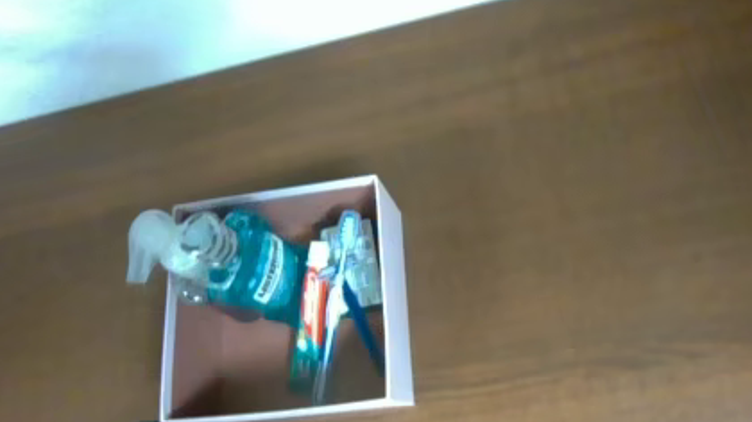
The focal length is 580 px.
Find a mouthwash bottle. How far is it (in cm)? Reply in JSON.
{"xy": [237, 269], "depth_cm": 44.9}
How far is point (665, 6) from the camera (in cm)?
62.1
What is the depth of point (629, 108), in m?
0.590
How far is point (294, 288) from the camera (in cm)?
53.8
